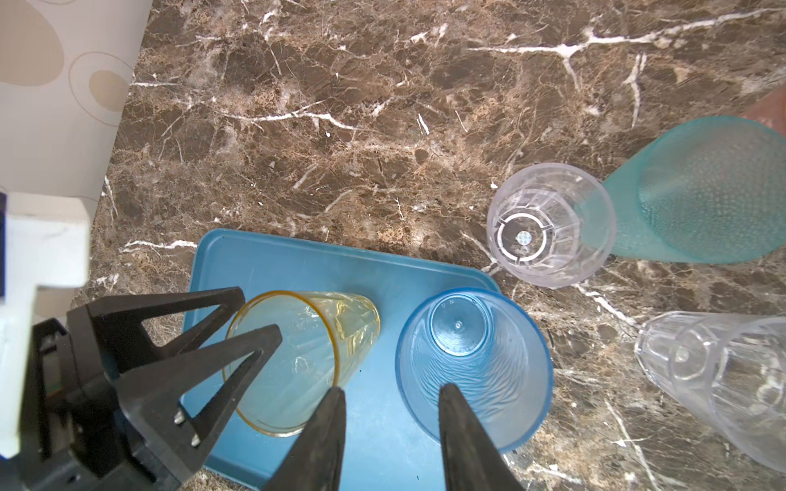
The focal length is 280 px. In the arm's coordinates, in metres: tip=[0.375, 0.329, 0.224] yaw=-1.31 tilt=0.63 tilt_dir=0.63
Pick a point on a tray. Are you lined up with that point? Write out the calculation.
Tray: pixel (391, 454)
Spot straight below the gripper: (440, 317)
Offset right in the image ≈ -0.055 m
Offset up in the image ≈ -0.134 m
Image right, in the arm's axes = (cos(yaw), sin(yaw)) = (cos(-1.31), sin(-1.31)) = (0.258, -0.966)
Image up, in the arm's axes = (-sin(yaw), cos(yaw)) = (0.966, 0.258)
Move = offset right · image right + offset up · image up = -0.055 · (0.258, -0.966) + (-0.134) · (0.966, 0.258) = (-0.144, 0.019) m
Target = tip + move = (0.375, 0.329) + (-0.144, 0.019) = (0.231, 0.348) m
Length of the move = √((-0.144)² + 0.019²) = 0.145 m
Lined up (within 0.02 m)? 0.145 ≥ 0.02, so no
